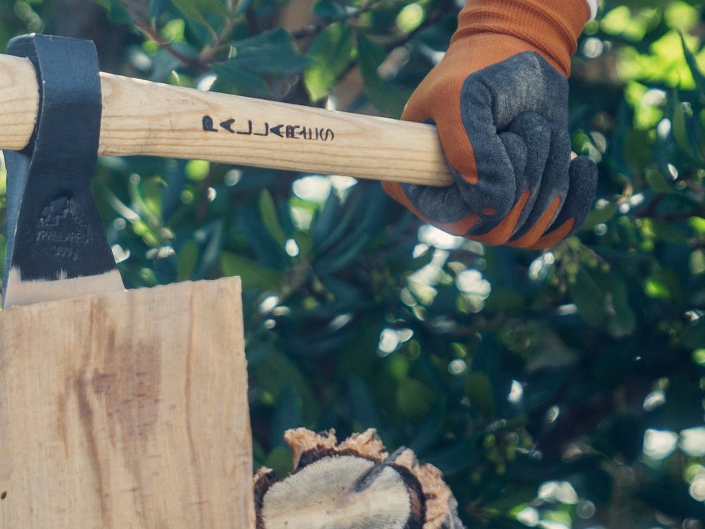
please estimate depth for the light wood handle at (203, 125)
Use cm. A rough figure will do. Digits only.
89
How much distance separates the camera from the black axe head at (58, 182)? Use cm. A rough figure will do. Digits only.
87
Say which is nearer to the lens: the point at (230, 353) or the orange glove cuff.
point at (230, 353)
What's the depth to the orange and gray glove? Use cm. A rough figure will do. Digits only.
94
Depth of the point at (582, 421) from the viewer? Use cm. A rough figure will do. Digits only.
123
